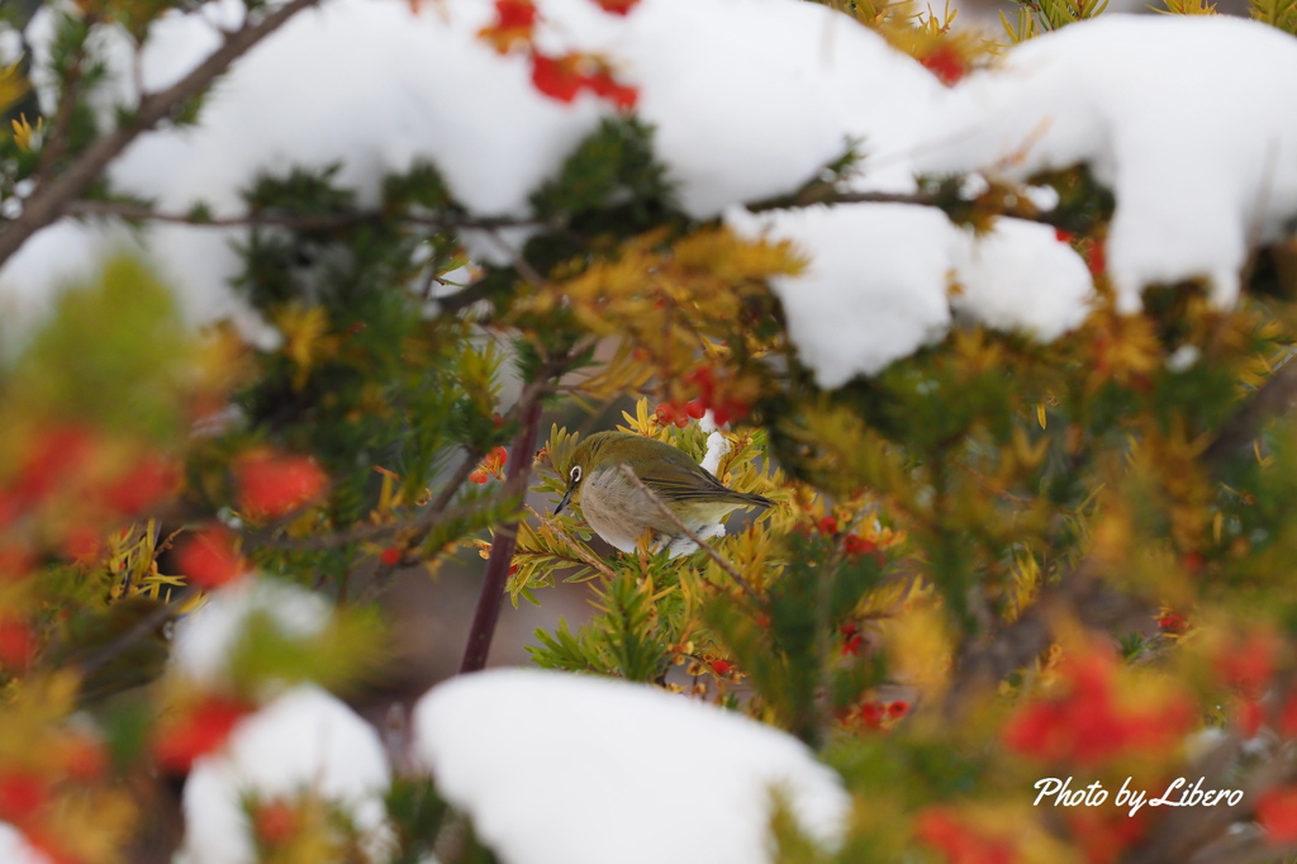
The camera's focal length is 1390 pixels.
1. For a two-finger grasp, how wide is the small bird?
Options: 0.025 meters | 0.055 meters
0.055 meters
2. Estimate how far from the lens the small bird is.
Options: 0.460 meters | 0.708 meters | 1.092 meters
0.708 meters
